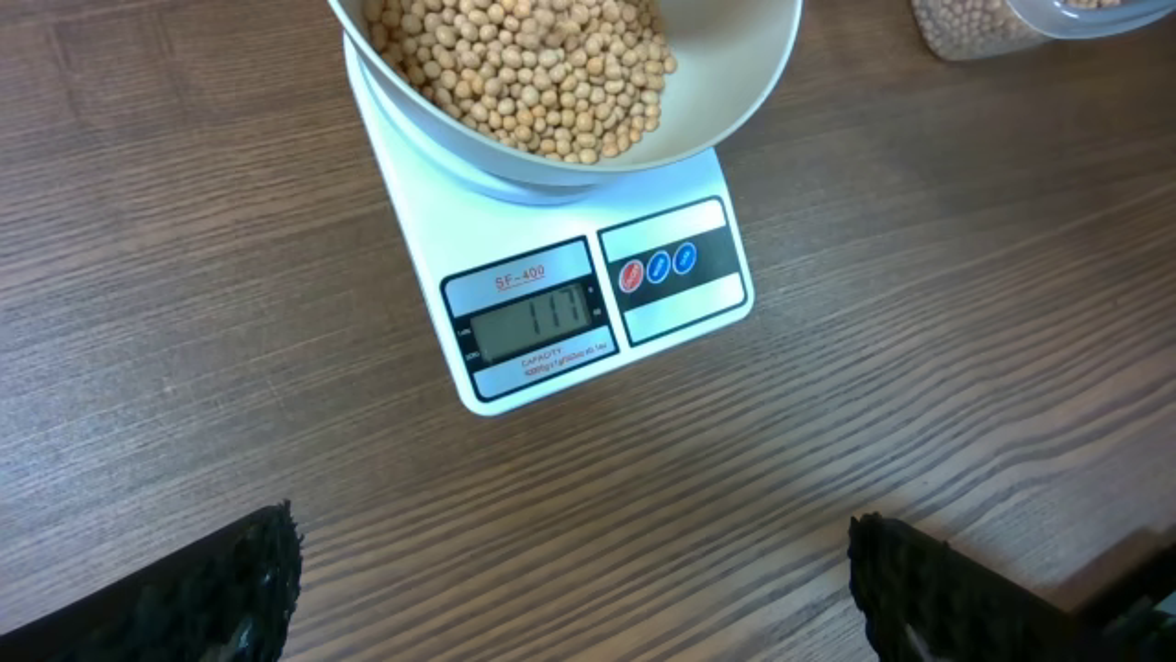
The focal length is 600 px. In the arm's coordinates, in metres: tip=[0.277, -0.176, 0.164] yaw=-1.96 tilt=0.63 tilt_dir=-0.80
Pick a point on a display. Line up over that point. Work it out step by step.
Display: pixel (541, 319)
Where the gripper would land: (476, 450)
Error right in the picture ≈ 0.024 m
Error up in the picture ≈ 0.057 m
Picture right, in the arm's axes = (cos(yaw), sin(yaw)) = (cos(-1.96), sin(-1.96)) = (-0.379, -0.925)
Picture up, in the arm's axes = (-sin(yaw), cos(yaw)) = (0.925, -0.379)
Move = error right × picture right + error up × picture up = 0.024 × (-0.379, -0.925) + 0.057 × (0.925, -0.379) = (0.044, -0.044) m
Target = tip + move = (0.277, -0.176) + (0.044, -0.044) = (0.321, -0.220) m
Distance to move = √(0.044² + (-0.044)²) = 0.062 m
Lined up already (within 0.02 m)? 0.062 ≥ 0.02, so no
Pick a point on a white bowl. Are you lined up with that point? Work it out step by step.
White bowl: pixel (732, 35)
Where the gripper would land: (476, 450)
Error right in the picture ≈ 0.087 m
Error up in the picture ≈ 0.165 m
Picture right, in the arm's axes = (cos(yaw), sin(yaw)) = (cos(-1.96), sin(-1.96)) = (-0.379, -0.925)
Picture up, in the arm's axes = (-sin(yaw), cos(yaw)) = (0.925, -0.379)
Move = error right × picture right + error up × picture up = 0.087 × (-0.379, -0.925) + 0.165 × (0.925, -0.379) = (0.120, -0.143) m
Target = tip + move = (0.277, -0.176) + (0.120, -0.143) = (0.397, -0.319) m
Distance to move = √(0.120² + (-0.143)²) = 0.187 m
Lined up (within 0.02 m)? 0.187 ≥ 0.02, so no
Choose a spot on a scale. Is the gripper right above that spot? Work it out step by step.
Scale: pixel (577, 276)
Where the gripper would land: (476, 450)
Error right in the picture ≈ 0.040 m
Error up in the picture ≈ 0.076 m
Picture right, in the arm's axes = (cos(yaw), sin(yaw)) = (cos(-1.96), sin(-1.96)) = (-0.379, -0.925)
Picture up, in the arm's axes = (-sin(yaw), cos(yaw)) = (0.925, -0.379)
Move = error right × picture right + error up × picture up = 0.040 × (-0.379, -0.925) + 0.076 × (0.925, -0.379) = (0.055, -0.066) m
Target = tip + move = (0.277, -0.176) + (0.055, -0.066) = (0.332, -0.242) m
Distance to move = √(0.055² + (-0.066)²) = 0.086 m
Lined up (within 0.02 m)? 0.086 ≥ 0.02, so no
